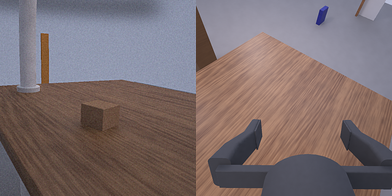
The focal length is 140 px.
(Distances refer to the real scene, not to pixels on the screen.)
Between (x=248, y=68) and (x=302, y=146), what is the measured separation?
0.422 meters

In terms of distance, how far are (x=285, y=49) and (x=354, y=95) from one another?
1.411 feet

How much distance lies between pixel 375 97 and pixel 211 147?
0.704 metres

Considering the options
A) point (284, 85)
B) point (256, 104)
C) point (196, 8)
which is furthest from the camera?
point (196, 8)

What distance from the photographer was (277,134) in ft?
1.655

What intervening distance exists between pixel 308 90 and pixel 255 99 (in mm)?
235

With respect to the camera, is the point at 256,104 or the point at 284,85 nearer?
the point at 256,104

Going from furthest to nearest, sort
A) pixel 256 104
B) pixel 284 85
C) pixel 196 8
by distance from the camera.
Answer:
1. pixel 196 8
2. pixel 284 85
3. pixel 256 104

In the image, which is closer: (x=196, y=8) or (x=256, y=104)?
(x=256, y=104)

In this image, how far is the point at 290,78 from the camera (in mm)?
658

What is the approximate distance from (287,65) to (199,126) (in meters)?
0.452

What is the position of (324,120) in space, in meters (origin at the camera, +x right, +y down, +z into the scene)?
(0.122, 0.088, 0.565)

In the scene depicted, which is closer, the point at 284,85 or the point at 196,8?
the point at 284,85

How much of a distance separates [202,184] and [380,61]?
2379mm

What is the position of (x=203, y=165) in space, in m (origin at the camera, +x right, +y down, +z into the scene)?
(-0.271, 0.199, 0.422)

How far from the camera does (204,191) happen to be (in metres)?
0.390

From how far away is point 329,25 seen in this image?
2.427 metres

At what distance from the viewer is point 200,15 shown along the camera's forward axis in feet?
6.681

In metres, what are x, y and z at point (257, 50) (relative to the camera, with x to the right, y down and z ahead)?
(-0.191, -0.251, 0.734)

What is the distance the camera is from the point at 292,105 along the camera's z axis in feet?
1.902

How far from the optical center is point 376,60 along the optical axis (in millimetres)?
2057

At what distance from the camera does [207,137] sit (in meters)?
0.465

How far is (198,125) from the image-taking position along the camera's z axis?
1.579 feet
